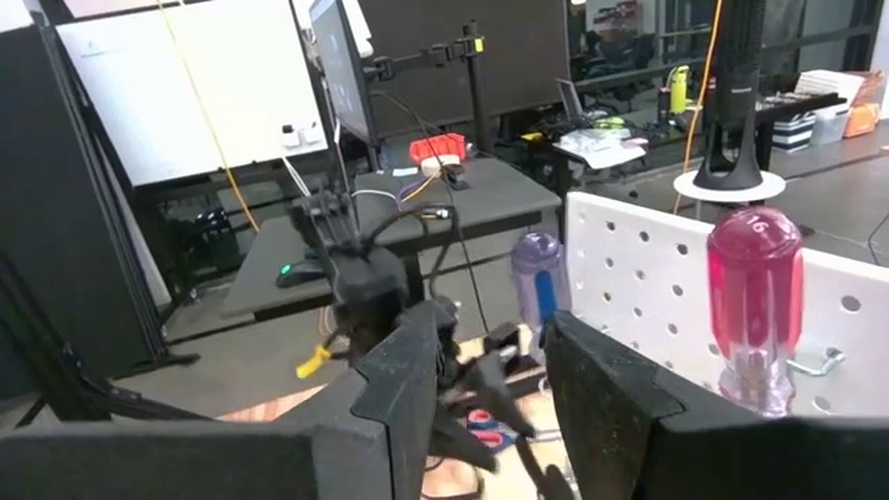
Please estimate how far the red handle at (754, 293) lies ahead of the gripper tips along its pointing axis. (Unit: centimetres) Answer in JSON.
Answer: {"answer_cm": 2.1}
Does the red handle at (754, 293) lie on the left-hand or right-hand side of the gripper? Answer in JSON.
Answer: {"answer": "right"}
